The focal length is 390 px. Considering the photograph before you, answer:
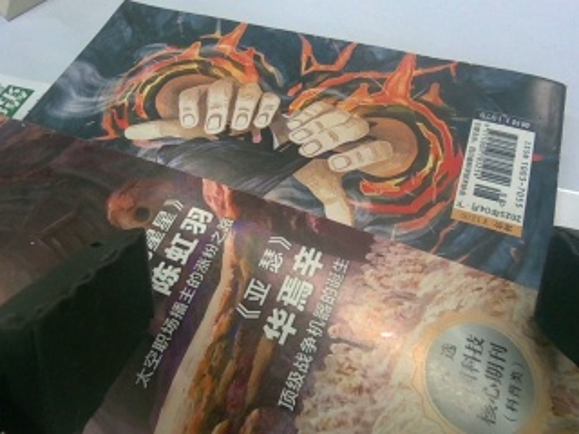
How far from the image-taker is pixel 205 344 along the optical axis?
0.10m

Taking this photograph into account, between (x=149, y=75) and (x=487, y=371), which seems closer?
(x=487, y=371)

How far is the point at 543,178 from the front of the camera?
0.12m

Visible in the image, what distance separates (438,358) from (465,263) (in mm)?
30

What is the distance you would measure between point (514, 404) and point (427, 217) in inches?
2.04

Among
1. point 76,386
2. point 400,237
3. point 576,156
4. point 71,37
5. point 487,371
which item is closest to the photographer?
point 76,386

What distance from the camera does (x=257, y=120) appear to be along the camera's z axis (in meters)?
0.14

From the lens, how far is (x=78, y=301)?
2.49 inches

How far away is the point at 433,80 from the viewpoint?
0.454ft

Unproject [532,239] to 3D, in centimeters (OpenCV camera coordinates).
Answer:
(6.9, 0.6, 10.7)

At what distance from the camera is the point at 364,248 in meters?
0.10

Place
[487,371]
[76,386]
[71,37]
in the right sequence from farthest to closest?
[71,37], [487,371], [76,386]

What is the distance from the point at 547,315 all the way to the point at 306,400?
56 mm

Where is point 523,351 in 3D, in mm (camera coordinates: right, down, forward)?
(54, 31, 88)

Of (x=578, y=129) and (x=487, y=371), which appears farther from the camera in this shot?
(x=578, y=129)

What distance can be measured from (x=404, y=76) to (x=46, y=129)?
0.13 m

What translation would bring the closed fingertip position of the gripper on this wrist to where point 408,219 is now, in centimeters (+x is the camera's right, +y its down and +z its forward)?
(2.1, -0.6, 0.3)

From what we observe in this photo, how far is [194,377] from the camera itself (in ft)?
0.31

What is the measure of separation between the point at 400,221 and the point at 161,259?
0.225ft

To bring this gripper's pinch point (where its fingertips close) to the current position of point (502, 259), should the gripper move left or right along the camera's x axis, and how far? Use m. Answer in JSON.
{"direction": "right", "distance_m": 0.044}

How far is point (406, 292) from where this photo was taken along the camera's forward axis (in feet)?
0.32

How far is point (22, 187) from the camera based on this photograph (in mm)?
127

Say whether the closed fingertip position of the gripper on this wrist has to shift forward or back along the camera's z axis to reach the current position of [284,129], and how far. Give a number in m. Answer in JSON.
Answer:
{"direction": "forward", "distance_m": 0.024}

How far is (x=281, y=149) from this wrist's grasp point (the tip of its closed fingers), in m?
0.04

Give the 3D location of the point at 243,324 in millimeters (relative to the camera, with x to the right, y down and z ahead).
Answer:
(-11, 27, 99)

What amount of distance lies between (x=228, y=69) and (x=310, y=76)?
0.03 metres
